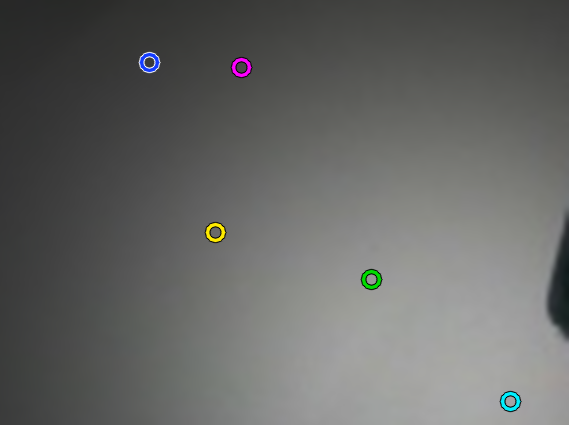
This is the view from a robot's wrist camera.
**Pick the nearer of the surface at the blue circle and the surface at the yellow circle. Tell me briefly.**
Closer: the surface at the yellow circle

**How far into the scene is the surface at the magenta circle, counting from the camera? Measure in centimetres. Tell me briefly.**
23.5 centimetres.

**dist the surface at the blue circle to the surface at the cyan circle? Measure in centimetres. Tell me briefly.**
My estimate is 11.8 centimetres.

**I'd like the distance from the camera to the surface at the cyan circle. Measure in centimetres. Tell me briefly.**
Somewhere near 17.0 centimetres.

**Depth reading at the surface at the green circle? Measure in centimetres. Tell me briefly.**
About 18.8 centimetres.

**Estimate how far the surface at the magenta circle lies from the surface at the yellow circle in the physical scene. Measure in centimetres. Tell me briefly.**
I'd say 5.7 centimetres.

